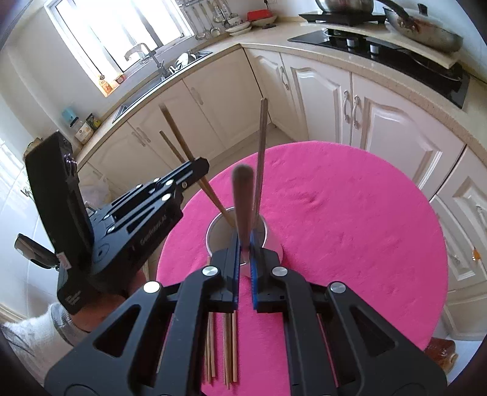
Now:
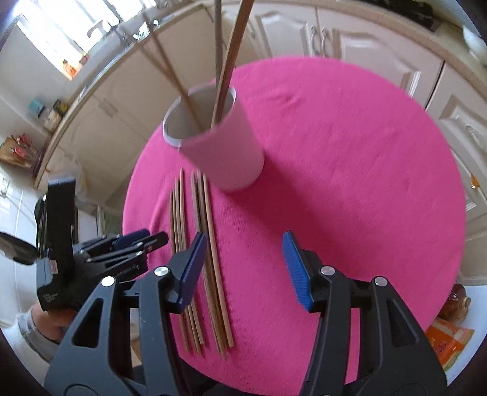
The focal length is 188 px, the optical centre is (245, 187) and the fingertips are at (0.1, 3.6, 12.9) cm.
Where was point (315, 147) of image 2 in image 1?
[324, 253]
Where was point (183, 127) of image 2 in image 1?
[221, 237]
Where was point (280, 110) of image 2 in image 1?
[303, 211]
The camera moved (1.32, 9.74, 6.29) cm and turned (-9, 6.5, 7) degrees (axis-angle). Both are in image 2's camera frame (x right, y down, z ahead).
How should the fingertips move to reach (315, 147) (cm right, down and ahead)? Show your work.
In image 1: (324, 253)
Lens distortion: too large to triangulate
Depth ≈ 22.5 cm
Right of the camera ≈ 9.0 cm
Down from the camera ≈ -5.1 cm
From the fingertips = (right, down, depth) − fingertips = (9.0, -5.1, 22.5) − (0.1, 3.6, 12.9) = (8.9, -8.7, 9.6) cm
Would closing now pinch that exact spot? no
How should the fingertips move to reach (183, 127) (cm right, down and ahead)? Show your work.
In image 1: (221, 237)
Lens distortion: small
Corrected for the turn = (221, 237) rotated by (9, -6.5, -7) degrees = (204, 211)
Shift in y = 211 − 127 = 84 px
Pixels from centre = 211 − 187 = 24 px
Depth = (focal length × move down − pixels from centre × move ahead) ÷ shift = (188 × 9.74 − 24 × 6.29) ÷ 84 = (1831.12 − 150.96) ÷ 84 = 1680.16 ÷ 84 = 20.0 cm
Right of the camera ≈ -7.0 cm
Down from the camera ≈ -6.9 cm
From the fingertips = (right, down, depth) − fingertips = (-7.0, -6.9, 20.0) − (0.1, 3.6, 12.9) = (-7.1, -10.5, 7.1) cm
Would closing now pinch that exact spot? no
